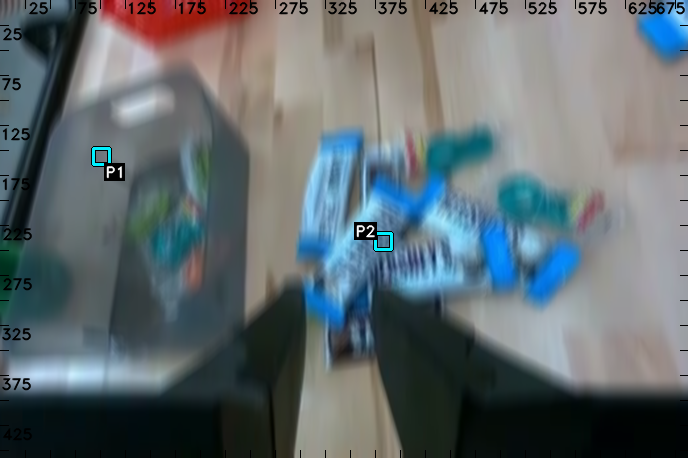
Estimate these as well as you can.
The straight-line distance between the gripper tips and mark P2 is 0.15 m.
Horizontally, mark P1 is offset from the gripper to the left.
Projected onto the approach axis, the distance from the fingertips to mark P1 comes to 0.26 m.
